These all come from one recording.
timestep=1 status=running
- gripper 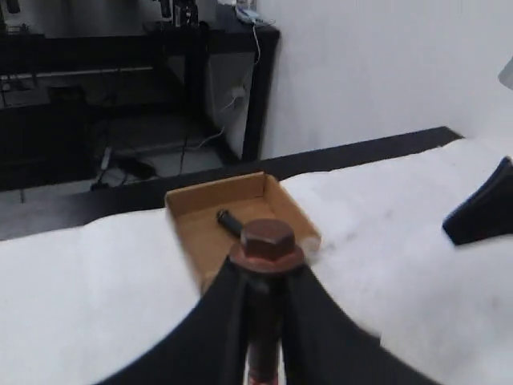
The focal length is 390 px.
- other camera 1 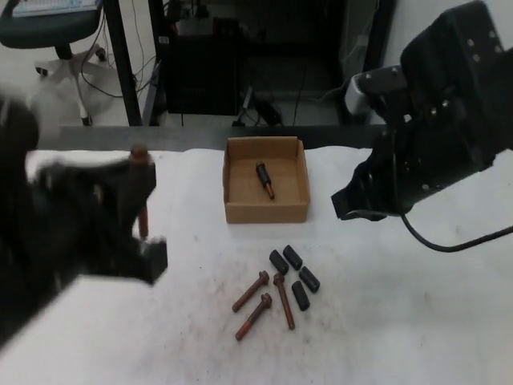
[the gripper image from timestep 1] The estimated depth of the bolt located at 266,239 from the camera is 10 centimetres.
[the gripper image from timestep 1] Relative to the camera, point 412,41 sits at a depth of 87 centimetres.
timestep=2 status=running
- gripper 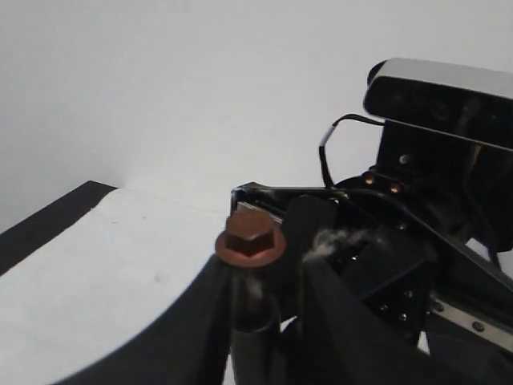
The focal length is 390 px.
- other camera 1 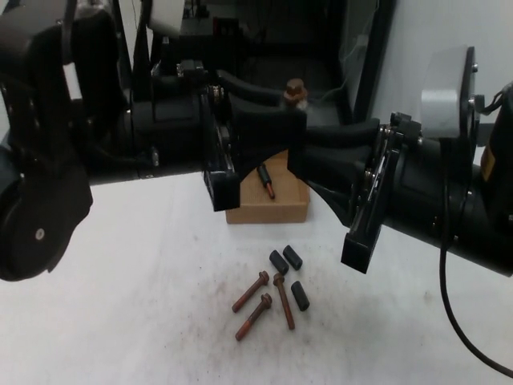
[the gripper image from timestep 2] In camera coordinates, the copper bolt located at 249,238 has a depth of 10 centimetres.
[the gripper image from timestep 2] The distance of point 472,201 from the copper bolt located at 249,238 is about 14 centimetres.
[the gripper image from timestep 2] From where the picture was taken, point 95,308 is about 51 centimetres away.
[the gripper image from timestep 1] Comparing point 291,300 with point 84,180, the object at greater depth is point 84,180.
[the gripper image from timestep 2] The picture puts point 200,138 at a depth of 67 centimetres.
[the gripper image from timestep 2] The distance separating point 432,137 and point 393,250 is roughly 7 centimetres.
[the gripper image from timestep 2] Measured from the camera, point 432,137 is 19 centimetres away.
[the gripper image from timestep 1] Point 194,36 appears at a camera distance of 127 centimetres.
